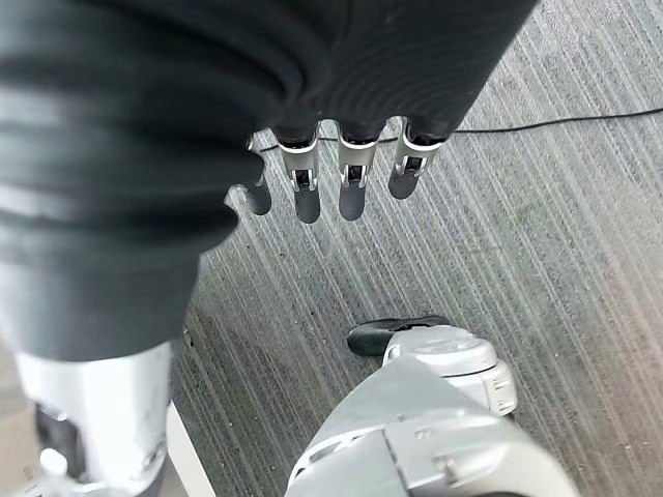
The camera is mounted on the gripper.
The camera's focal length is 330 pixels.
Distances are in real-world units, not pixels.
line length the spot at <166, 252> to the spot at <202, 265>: 26.8 inches
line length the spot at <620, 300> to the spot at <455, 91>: 27.9 inches
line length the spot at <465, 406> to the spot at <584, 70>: 27.4 inches
